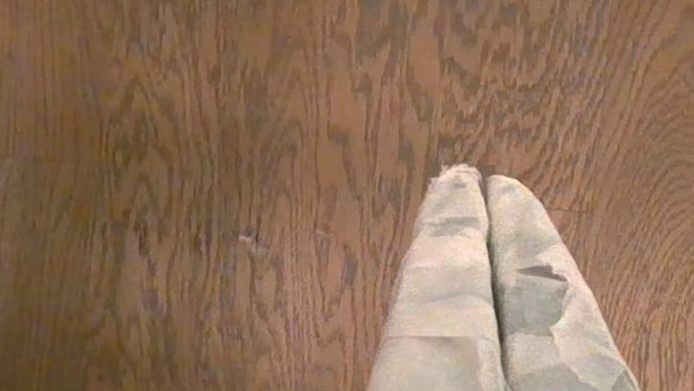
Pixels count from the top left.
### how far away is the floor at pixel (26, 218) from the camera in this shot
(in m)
Approximately 0.581 meters

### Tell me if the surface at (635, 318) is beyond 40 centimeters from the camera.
Yes

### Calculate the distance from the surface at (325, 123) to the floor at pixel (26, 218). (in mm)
Approximately 242 millimeters

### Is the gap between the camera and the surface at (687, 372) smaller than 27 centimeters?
No

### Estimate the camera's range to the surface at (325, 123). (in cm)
Approximately 56.5 centimeters

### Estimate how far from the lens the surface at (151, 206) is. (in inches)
Approximately 22.6 inches

